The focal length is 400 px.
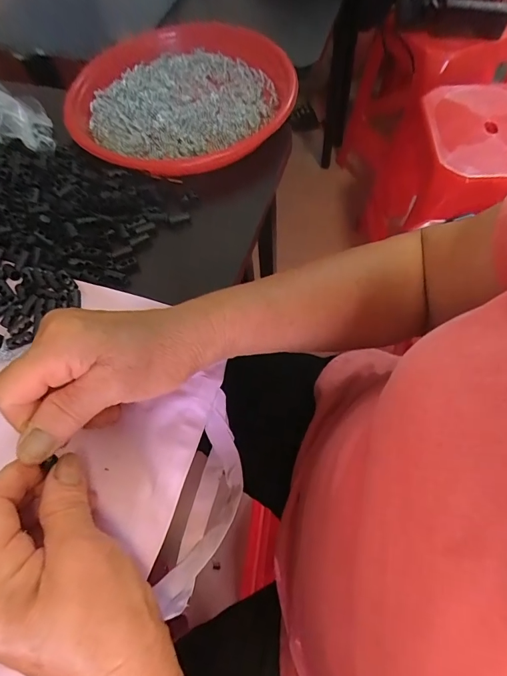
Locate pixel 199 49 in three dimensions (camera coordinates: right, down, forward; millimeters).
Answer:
(-62, -336, 462)

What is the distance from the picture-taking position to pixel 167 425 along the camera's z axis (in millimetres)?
268

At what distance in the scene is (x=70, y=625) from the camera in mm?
163

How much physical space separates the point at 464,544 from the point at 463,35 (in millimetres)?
1333

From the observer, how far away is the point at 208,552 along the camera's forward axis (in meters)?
0.328

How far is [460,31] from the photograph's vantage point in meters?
1.024

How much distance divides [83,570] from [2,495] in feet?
0.178

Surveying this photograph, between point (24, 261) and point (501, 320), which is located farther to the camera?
point (24, 261)

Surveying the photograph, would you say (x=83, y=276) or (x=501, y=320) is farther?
(x=83, y=276)

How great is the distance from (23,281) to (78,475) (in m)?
0.185

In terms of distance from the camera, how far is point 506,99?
932 millimetres

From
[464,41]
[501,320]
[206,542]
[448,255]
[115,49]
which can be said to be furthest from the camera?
[464,41]

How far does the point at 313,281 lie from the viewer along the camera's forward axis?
30.2 centimetres

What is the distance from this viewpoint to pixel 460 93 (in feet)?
2.852

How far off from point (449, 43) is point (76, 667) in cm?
139.5

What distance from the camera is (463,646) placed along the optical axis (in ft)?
0.491

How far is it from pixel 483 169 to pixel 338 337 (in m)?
0.679

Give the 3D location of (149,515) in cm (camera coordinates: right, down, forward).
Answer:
(-6.3, 10.8, 24.3)

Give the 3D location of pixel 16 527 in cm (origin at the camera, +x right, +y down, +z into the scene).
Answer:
(-10.7, 8.6, 18.0)

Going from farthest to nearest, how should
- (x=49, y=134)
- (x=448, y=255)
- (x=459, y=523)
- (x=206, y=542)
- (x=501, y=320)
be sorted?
(x=49, y=134), (x=206, y=542), (x=448, y=255), (x=501, y=320), (x=459, y=523)

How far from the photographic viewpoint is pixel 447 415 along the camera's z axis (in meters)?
0.196

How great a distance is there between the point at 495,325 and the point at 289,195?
141.7 cm

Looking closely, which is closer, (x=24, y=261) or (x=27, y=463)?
(x=27, y=463)
